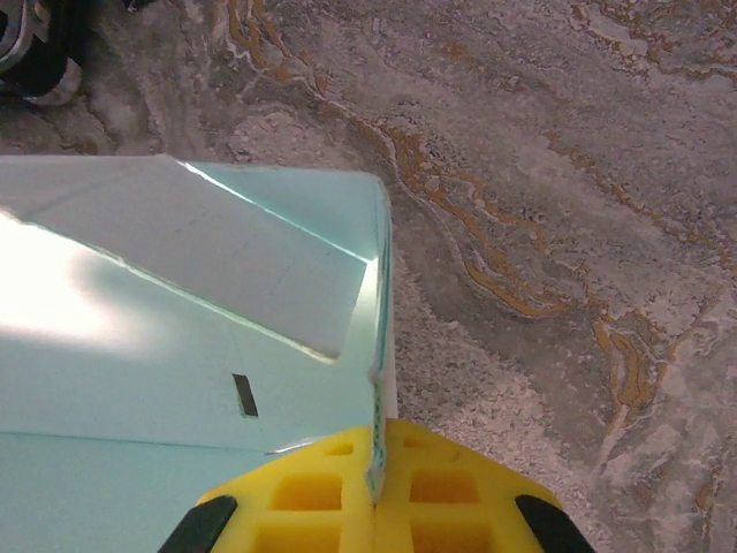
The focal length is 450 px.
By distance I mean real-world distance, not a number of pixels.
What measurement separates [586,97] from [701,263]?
0.07 meters

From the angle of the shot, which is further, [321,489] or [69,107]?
[69,107]

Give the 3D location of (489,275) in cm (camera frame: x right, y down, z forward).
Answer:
(4.0, 0.0, 14.9)

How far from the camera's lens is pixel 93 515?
5.68 inches

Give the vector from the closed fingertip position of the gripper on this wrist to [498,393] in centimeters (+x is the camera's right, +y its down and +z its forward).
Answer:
(4.0, 0.2, 5.1)

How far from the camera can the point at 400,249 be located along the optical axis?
153 millimetres

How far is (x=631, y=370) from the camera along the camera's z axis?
0.14 metres

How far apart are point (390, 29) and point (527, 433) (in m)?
0.15

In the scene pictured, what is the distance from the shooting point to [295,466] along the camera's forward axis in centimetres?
7.3

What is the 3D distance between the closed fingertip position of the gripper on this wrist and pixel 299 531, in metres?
0.04

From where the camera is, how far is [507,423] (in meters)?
0.14

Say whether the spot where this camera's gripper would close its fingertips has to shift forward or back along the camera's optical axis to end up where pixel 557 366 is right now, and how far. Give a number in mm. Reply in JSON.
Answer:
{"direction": "forward", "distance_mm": 50}

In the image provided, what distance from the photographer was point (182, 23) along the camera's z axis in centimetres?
17.0

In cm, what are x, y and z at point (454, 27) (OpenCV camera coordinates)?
(3.0, -9.0, 16.0)

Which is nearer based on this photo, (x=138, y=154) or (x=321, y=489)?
(x=321, y=489)

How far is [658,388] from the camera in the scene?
14.0 cm

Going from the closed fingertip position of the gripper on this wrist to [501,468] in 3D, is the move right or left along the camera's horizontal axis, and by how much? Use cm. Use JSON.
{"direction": "right", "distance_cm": 2.0}

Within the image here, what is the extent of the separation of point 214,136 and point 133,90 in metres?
0.04

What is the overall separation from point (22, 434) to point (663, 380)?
0.703 ft

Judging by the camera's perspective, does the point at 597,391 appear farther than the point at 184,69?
No

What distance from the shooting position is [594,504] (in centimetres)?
13.8

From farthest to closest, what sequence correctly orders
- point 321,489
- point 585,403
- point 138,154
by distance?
point 138,154 → point 585,403 → point 321,489

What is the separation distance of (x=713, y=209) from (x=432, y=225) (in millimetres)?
91

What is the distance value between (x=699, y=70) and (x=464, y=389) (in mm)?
134

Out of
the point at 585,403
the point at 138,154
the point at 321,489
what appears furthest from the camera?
the point at 138,154

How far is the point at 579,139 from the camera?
152mm

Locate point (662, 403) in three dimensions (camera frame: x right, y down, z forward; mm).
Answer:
(92, 40, 139)
